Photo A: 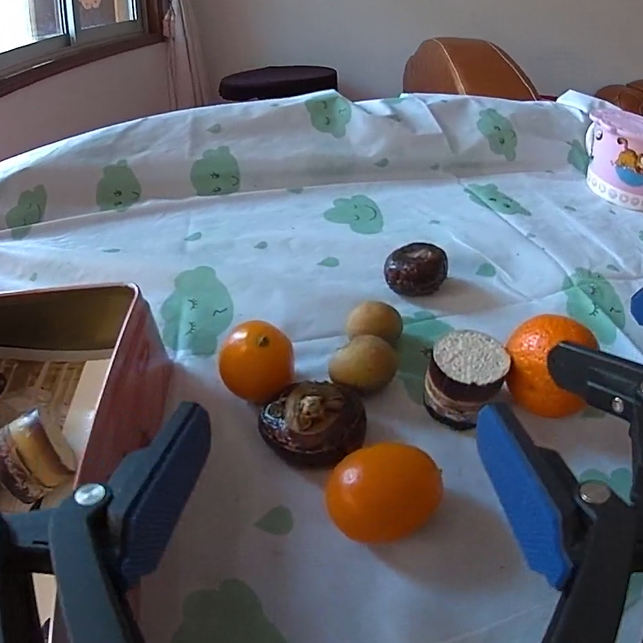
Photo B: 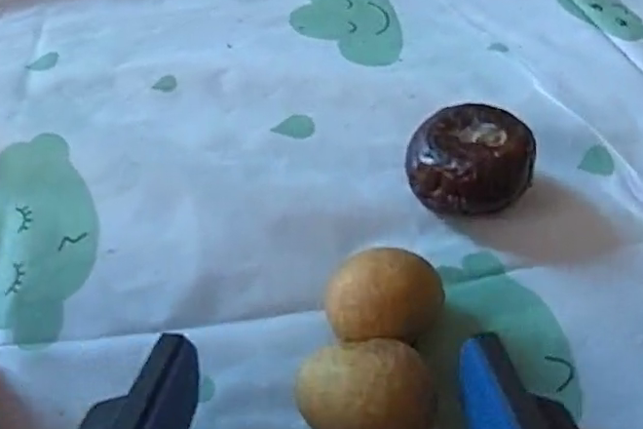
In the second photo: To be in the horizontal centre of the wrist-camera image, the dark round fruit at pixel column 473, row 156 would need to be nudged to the left.
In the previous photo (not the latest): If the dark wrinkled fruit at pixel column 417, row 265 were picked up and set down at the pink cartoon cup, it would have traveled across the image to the right.
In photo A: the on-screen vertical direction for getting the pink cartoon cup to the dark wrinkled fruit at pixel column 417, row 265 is down
